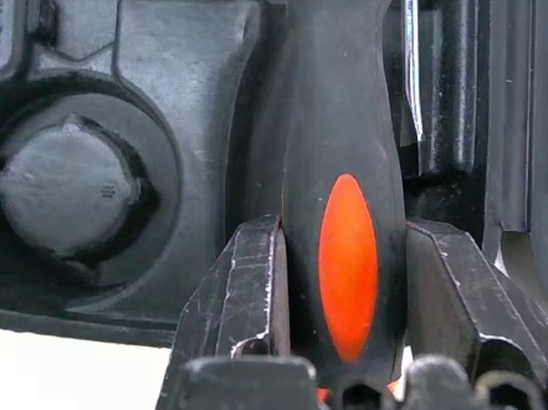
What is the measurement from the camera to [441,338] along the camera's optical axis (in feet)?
0.224

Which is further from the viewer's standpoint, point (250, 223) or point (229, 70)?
point (229, 70)

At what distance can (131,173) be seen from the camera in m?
0.119

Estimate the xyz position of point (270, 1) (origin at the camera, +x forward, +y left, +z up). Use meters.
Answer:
(0.131, 0.001, 0.054)

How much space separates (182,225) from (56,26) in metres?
0.061

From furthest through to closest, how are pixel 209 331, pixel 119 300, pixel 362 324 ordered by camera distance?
1. pixel 119 300
2. pixel 362 324
3. pixel 209 331

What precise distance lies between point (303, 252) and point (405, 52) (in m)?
0.070

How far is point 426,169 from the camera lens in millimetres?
124

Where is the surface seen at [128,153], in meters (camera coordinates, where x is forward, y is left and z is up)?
(0.121, 0.035, 0.012)

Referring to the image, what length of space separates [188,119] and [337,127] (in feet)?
0.146

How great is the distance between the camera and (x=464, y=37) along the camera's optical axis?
11.6 centimetres

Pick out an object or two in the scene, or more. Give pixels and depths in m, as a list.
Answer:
- screwdriver (338, 206): 0.083 m

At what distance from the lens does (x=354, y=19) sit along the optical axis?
9.0 cm

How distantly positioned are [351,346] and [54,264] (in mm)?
78

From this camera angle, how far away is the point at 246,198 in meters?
0.123

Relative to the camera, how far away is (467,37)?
0.381 feet

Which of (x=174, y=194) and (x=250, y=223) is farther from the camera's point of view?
(x=174, y=194)

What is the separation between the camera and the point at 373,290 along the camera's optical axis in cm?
8.2
